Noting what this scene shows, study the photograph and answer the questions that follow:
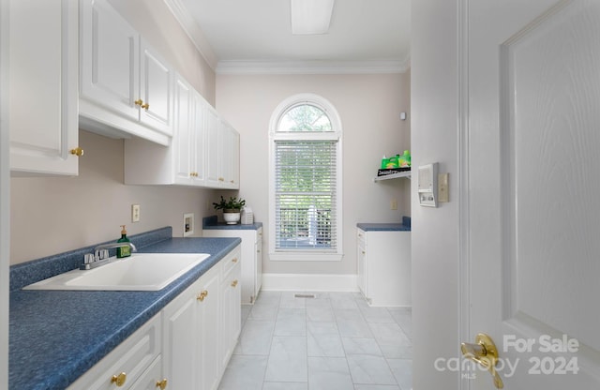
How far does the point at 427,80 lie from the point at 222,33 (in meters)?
2.60

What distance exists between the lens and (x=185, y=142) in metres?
2.04

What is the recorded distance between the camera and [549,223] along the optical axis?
54cm

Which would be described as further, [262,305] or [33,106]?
[262,305]

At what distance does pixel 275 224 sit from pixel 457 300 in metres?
2.94

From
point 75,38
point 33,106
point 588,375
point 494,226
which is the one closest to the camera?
point 588,375

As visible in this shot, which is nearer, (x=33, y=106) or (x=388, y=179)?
(x=33, y=106)

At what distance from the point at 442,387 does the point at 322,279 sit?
2651mm

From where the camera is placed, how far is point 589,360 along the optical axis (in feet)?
1.51

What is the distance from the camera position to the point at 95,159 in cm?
160

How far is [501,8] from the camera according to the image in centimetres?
67

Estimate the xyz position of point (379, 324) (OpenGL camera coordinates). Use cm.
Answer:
(75, -123, -276)

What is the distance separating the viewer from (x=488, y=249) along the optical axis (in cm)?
73

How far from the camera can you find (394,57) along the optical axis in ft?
11.9

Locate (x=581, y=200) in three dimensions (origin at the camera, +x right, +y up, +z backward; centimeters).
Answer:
(46, -1, -48)

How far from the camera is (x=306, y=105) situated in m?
3.85

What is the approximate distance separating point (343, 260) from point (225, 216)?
5.22 feet

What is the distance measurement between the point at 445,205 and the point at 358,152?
2.76 m

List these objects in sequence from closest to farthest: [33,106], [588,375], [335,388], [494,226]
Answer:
[588,375] → [494,226] → [33,106] → [335,388]

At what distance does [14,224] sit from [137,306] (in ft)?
2.13

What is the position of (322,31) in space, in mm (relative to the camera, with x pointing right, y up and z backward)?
(238, 1693, -3018)

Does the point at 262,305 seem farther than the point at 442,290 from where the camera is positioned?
Yes

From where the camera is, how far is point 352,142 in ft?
12.3
